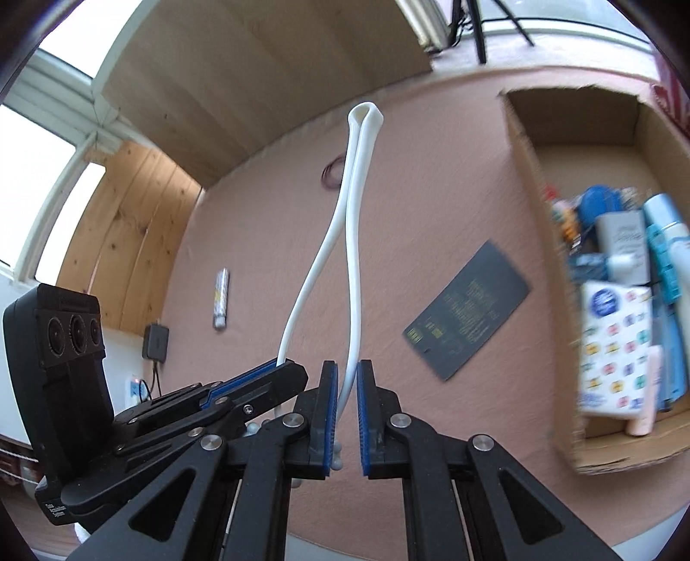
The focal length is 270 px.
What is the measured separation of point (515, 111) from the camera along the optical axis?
13.4 cm

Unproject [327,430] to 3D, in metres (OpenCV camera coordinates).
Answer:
(-0.006, 0.041, 0.076)

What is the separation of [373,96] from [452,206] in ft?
0.809

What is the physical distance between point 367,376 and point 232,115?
1.613ft

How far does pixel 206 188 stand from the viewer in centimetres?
52.8

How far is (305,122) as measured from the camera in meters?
0.376

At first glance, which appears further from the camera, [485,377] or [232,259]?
[232,259]

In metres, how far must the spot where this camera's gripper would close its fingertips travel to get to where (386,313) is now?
0.076

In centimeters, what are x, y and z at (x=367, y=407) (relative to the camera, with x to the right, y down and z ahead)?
(0.8, 3.7, 8.6)

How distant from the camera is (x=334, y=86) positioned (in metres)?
0.315

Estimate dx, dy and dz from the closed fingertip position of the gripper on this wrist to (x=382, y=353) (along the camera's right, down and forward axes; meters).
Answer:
(0.025, 0.002, 0.056)

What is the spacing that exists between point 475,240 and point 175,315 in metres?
0.464

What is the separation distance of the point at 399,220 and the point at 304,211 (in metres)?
0.120

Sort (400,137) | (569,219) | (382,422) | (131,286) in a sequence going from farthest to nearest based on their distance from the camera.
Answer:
(131,286) → (400,137) → (569,219) → (382,422)

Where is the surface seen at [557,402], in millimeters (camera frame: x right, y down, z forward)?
(123, 59, 110)

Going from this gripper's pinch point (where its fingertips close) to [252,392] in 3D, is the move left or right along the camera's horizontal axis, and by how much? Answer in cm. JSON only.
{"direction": "left", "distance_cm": 4.6}

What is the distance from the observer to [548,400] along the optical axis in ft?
0.385

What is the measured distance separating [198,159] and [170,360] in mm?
411

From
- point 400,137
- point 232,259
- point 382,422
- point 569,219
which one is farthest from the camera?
point 232,259

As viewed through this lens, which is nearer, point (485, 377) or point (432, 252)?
point (485, 377)

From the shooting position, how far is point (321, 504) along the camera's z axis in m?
0.168

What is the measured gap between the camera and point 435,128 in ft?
0.729

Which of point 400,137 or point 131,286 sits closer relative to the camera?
point 400,137

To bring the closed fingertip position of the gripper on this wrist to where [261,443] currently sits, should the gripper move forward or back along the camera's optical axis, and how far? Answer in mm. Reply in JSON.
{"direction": "back", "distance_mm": 64}

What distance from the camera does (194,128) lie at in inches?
15.08

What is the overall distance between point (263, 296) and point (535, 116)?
310 millimetres

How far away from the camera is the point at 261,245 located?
311mm
